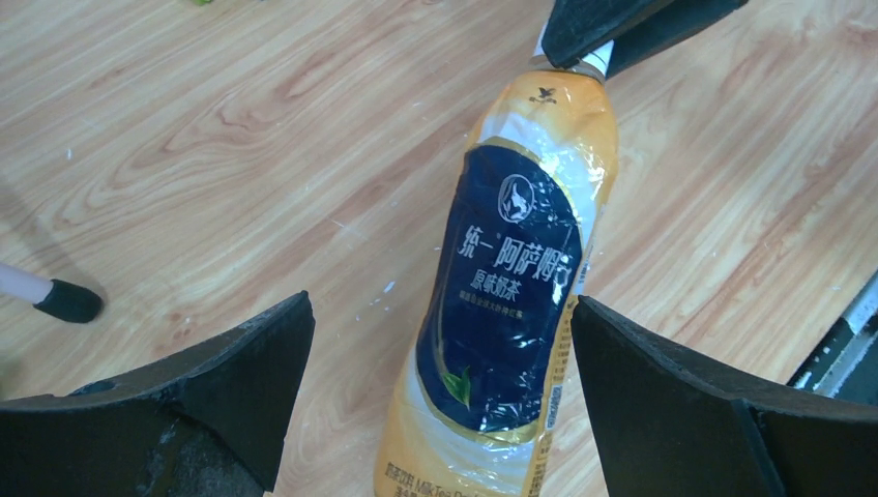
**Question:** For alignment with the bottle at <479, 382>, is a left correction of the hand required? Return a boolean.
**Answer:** False

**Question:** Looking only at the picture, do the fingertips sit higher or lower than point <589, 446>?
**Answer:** Higher

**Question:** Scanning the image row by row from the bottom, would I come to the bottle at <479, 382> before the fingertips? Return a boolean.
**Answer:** True

